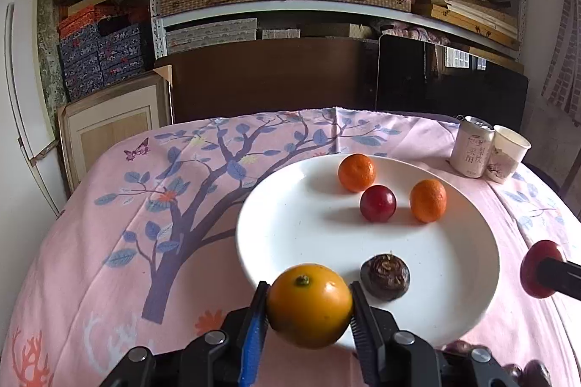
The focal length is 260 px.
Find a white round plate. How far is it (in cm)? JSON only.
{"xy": [295, 238], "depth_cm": 25.3}
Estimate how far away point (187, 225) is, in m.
0.271
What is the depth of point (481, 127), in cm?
31.5
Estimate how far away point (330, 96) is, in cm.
101.3
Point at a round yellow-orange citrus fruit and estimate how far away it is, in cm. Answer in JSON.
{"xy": [309, 306], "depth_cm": 9.8}
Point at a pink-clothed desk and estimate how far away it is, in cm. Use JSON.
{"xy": [100, 268], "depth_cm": 21.2}
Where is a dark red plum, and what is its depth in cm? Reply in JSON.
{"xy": [377, 202], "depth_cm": 25.2}
